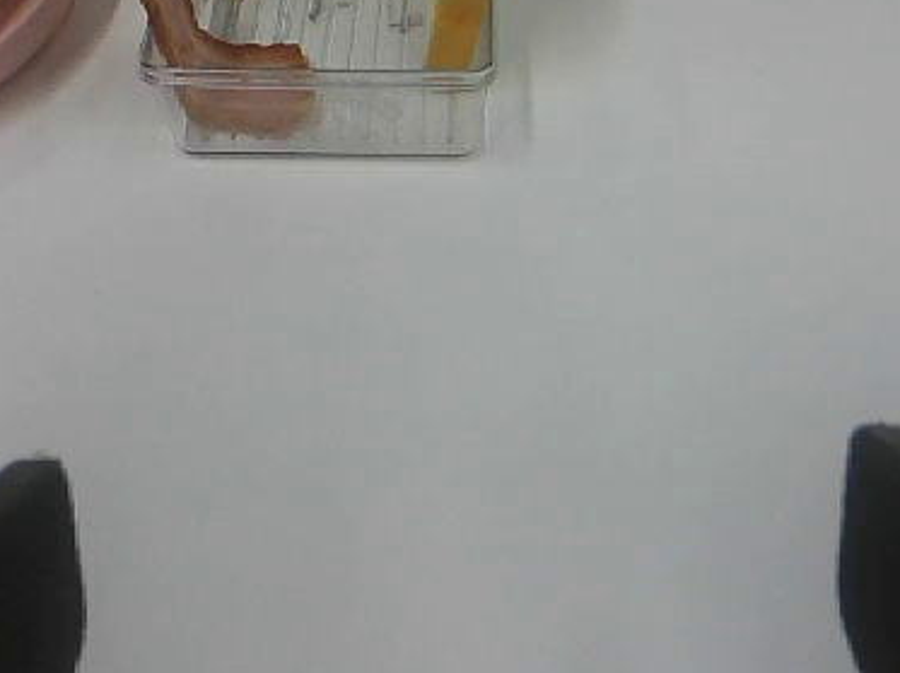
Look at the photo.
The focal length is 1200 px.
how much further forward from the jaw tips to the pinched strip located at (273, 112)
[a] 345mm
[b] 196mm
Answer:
a
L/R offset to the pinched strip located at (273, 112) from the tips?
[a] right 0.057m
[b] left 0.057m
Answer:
b
